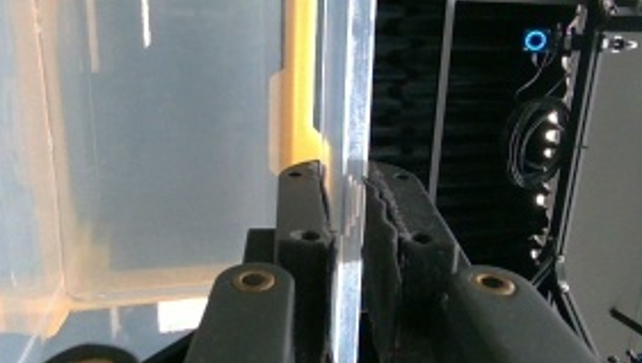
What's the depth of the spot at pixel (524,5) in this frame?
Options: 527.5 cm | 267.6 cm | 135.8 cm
267.6 cm
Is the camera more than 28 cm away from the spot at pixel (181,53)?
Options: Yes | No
No
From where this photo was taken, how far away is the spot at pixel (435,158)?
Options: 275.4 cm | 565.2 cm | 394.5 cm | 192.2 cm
275.4 cm
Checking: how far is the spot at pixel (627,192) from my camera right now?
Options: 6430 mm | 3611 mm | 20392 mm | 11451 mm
3611 mm
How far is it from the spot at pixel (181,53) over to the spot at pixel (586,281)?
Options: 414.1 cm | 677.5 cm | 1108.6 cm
414.1 cm
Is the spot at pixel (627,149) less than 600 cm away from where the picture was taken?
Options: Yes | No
Yes
